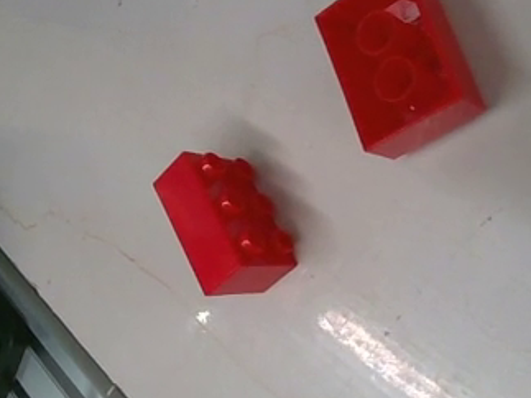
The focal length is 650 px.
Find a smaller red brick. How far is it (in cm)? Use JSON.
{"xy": [226, 222], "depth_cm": 21.4}
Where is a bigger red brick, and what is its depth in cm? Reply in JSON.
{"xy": [400, 55], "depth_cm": 18.4}
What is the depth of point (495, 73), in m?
0.19
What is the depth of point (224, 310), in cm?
25.2
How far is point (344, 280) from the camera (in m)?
0.22
